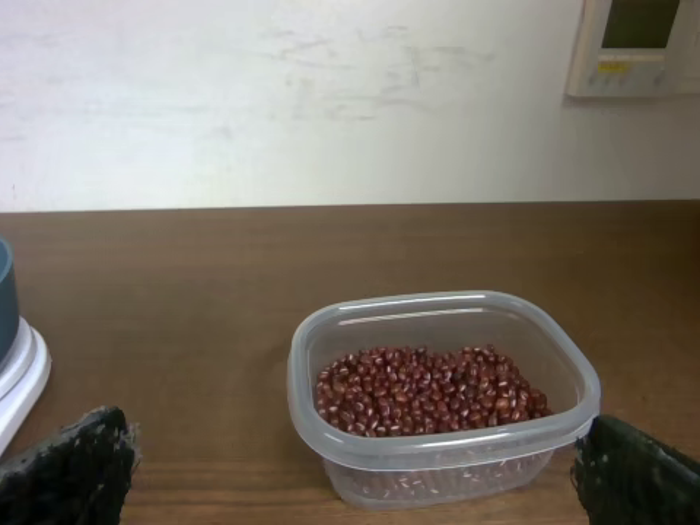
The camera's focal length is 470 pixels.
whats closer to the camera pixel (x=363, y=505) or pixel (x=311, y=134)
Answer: pixel (x=363, y=505)
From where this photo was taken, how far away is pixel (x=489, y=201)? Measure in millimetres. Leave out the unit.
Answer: 644
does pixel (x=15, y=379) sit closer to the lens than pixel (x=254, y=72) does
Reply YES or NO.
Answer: YES
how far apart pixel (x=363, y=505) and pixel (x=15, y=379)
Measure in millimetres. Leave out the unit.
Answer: 231
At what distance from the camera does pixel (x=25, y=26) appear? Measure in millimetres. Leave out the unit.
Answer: 503
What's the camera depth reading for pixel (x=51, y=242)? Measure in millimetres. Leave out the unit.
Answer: 533
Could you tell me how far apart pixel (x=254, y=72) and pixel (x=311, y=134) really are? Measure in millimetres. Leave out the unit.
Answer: 96
